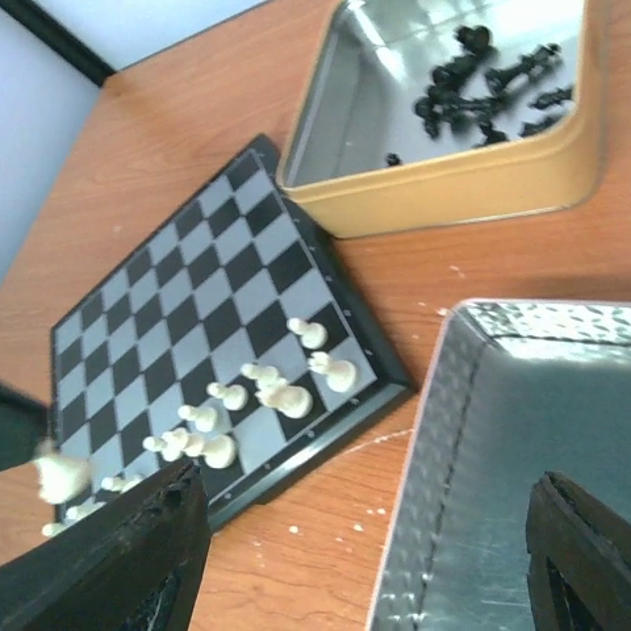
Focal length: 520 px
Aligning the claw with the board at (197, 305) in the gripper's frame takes 5.1 inches to the left and 3.9 inches down.
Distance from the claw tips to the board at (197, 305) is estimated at 12.4 inches.
